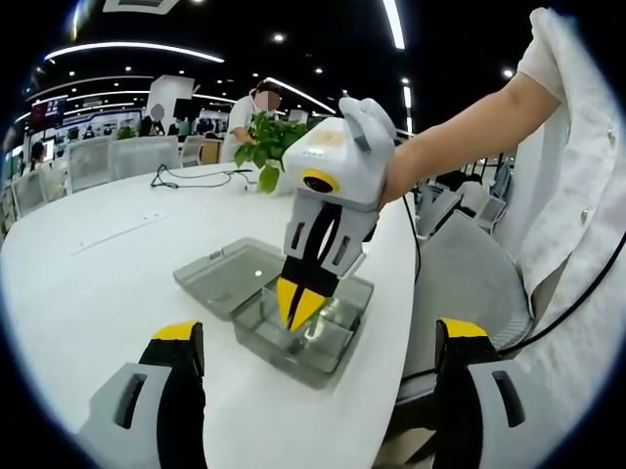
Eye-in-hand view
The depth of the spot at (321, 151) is 0.125 m.
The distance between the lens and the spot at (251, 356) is 0.187 m.
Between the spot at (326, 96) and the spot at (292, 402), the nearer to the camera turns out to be the spot at (292, 402).
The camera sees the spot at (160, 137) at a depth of 0.810 m.
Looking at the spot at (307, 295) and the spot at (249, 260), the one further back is the spot at (249, 260).
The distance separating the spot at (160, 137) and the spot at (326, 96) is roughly 5.061 m.
